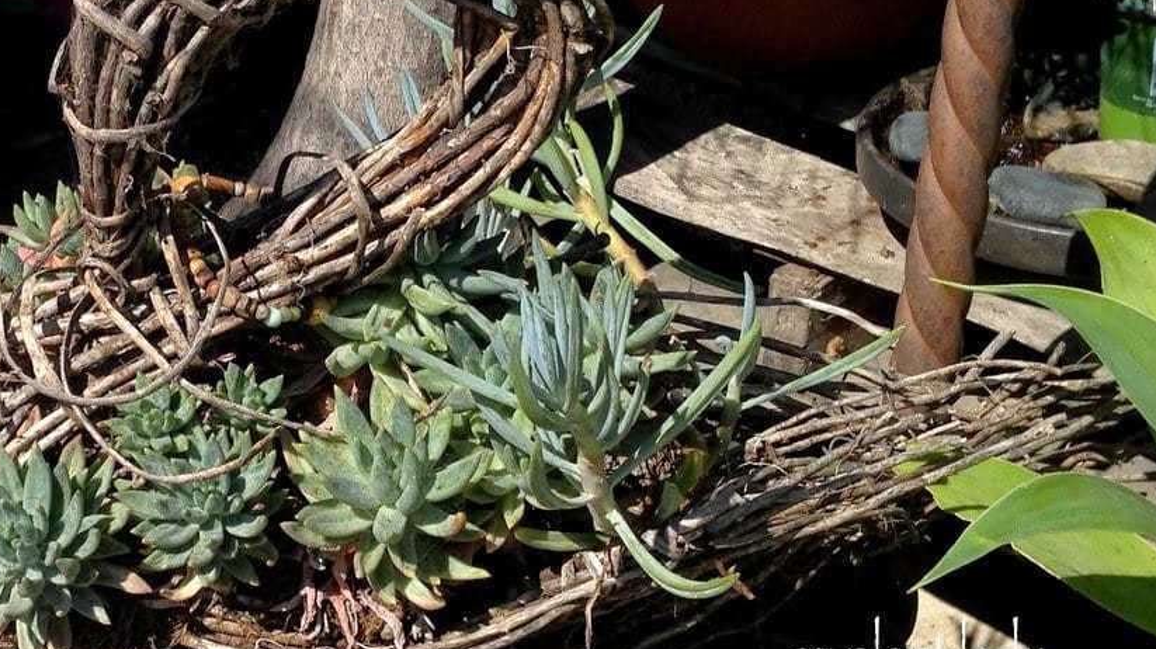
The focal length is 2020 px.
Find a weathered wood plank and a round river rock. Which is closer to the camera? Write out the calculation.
Weathered wood plank: at (791, 214), depth ≈ 159.6 cm
Round river rock: at (1042, 194), depth ≈ 144.7 cm
Comparison: 144.7 < 159.6
Answer: round river rock
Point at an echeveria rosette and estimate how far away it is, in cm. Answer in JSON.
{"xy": [30, 548], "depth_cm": 107.2}
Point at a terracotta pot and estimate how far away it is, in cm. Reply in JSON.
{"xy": [781, 4], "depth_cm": 167.5}
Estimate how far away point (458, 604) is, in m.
1.160
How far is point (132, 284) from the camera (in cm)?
114.1
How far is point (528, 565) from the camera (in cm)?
117.1
